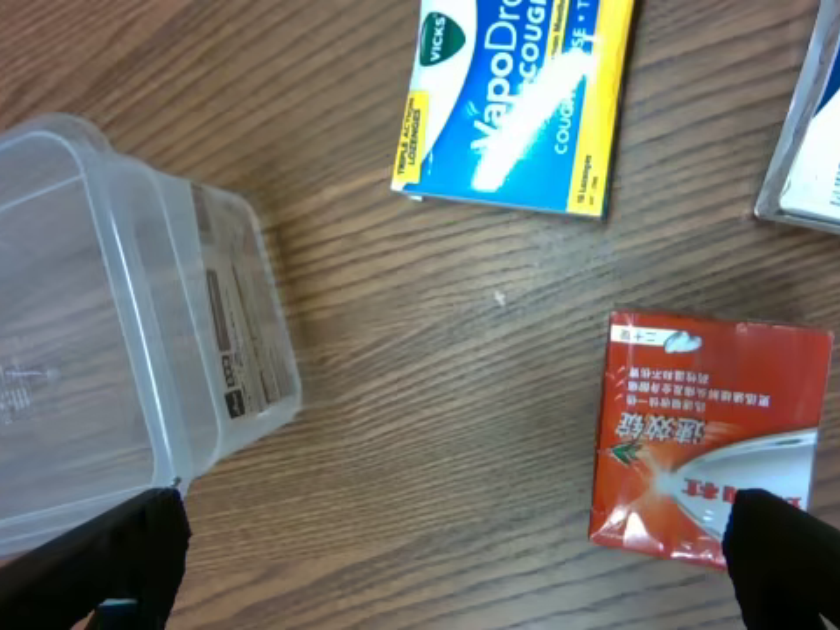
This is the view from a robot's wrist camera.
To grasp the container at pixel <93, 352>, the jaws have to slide left.
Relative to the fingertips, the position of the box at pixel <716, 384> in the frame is higher.
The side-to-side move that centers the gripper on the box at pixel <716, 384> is 9.1 cm right.
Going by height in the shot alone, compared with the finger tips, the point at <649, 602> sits lower.
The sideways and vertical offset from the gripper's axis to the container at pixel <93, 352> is 19.2 cm left and 7.4 cm down.
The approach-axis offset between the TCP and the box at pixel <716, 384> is 9.5 cm.
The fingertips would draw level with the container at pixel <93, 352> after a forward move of 19.3 cm.
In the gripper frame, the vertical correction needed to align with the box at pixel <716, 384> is 3.2 cm down.
